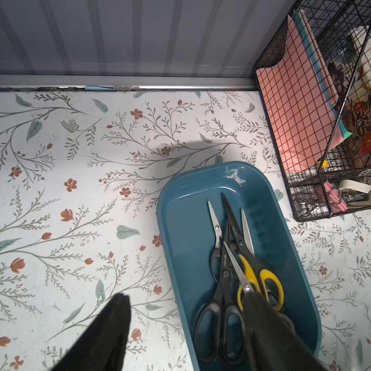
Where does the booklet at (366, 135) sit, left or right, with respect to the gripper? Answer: Right.
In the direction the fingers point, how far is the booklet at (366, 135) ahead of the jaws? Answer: ~26.2 centimeters.
